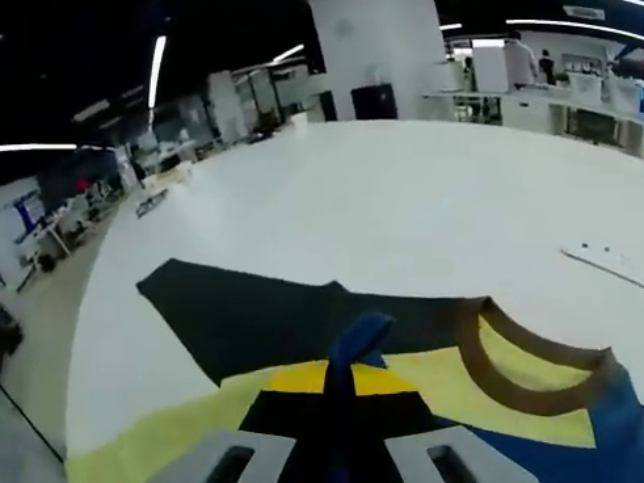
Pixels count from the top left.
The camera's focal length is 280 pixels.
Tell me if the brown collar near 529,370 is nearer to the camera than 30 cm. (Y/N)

Y

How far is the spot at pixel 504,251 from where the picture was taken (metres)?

0.253

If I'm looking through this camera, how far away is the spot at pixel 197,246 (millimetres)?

457

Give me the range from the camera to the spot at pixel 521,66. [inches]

100.1

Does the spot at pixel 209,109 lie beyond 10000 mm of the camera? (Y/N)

N

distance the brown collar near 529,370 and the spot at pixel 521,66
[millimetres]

4374

